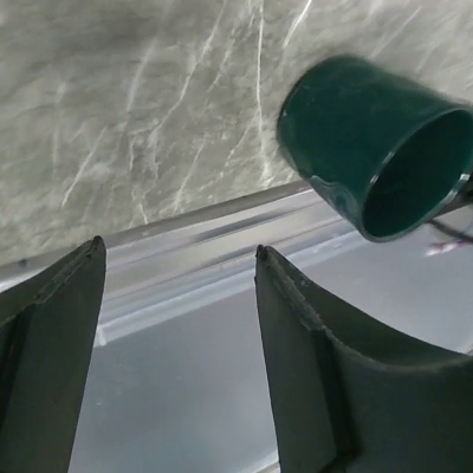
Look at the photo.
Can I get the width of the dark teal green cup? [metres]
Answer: about 0.083 m
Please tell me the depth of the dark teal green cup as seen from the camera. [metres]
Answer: about 0.231 m
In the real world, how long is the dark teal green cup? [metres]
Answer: about 0.117 m
